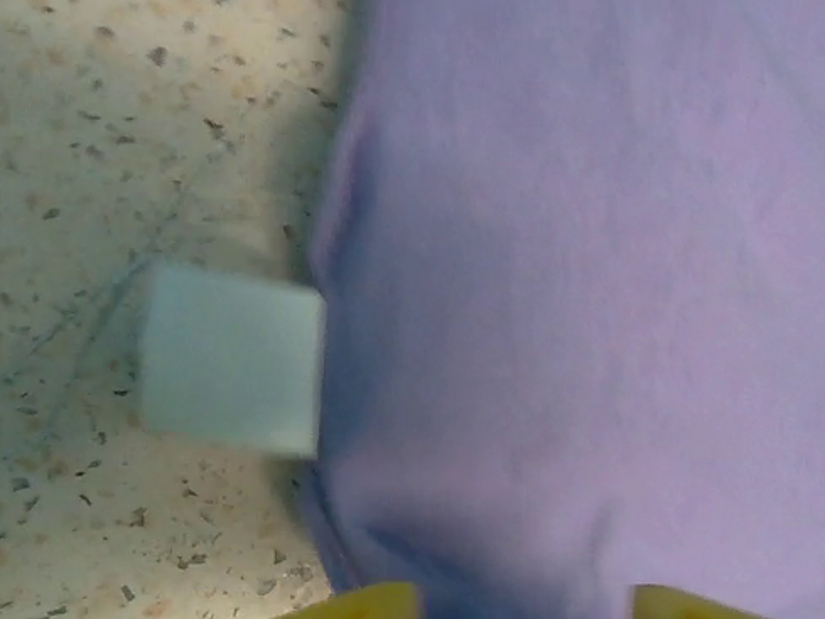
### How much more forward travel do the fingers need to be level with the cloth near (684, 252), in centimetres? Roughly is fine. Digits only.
12

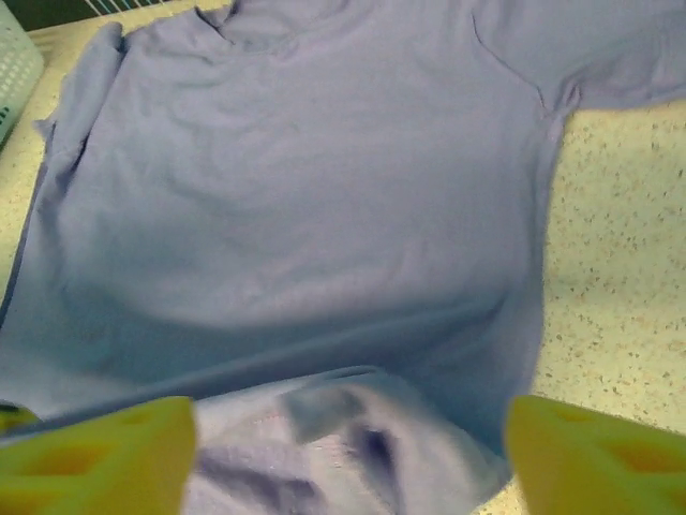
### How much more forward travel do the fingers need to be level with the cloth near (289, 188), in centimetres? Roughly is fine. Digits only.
29

